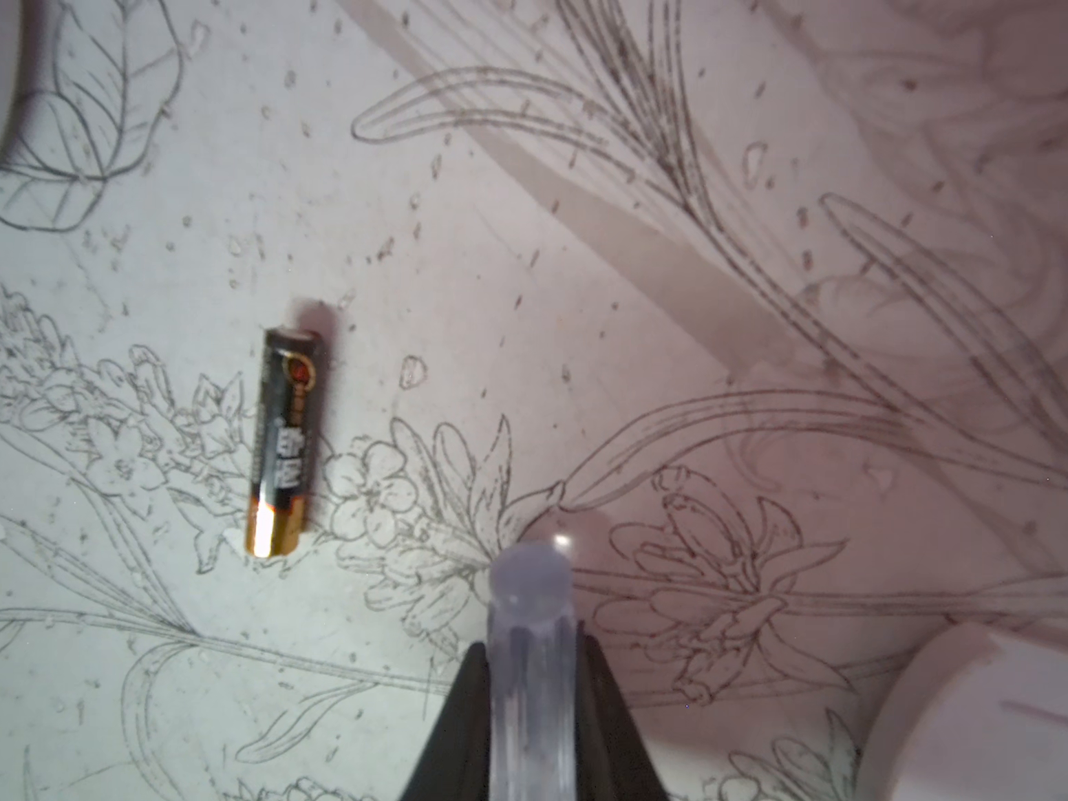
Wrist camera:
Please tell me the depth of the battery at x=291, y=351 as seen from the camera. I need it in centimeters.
Roughly 8.6 cm.
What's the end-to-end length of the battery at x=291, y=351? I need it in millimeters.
About 44 mm.
